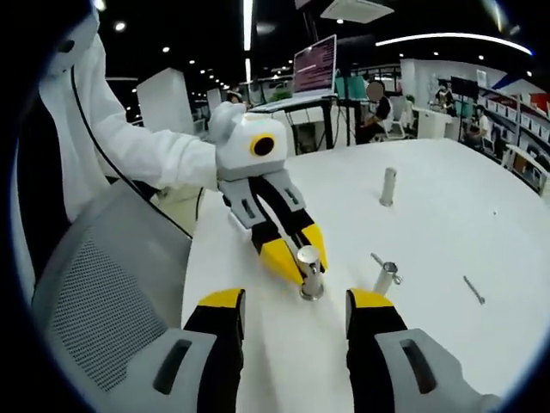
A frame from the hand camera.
How far away from the viewer does point 270,164 sit? In mm, please.
197
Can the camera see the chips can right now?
No
Point to the held pin, then give the depth in mm.
308,269, 149 millimetres
How far from the camera would you say point 223,130 is? In mm, please.
162
